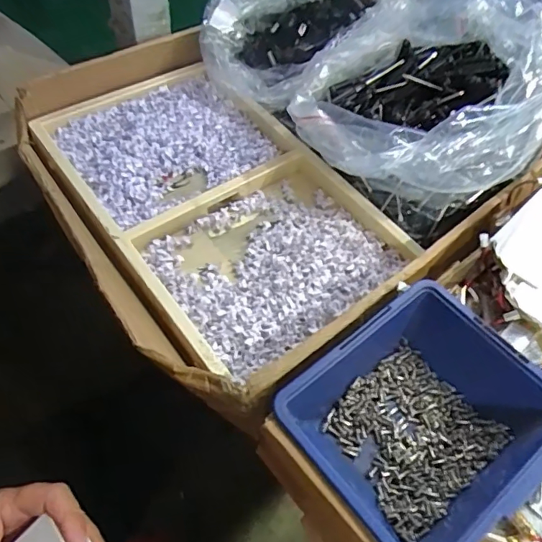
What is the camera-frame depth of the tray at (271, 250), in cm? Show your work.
Edges: (126, 85), (319, 337)
True size across the line of sight ≈ 27.4 cm
Size in pixels = √((319 − 126)² + (337 − 85)²) = 317 px
Focal length ≈ 490 px
Depth = focal length × true size / size in pixels = 490 × 27.4 / 317 = 42.4 cm
